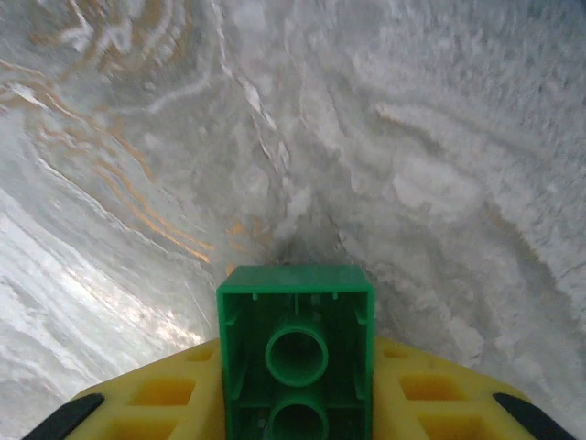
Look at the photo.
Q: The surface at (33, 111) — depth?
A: 10.3 centimetres
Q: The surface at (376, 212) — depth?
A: 9.9 centimetres
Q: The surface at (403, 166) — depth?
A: 9.8 centimetres
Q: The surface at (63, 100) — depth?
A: 10.2 centimetres
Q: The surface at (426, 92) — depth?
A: 9.6 centimetres
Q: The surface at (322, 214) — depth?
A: 10.0 centimetres
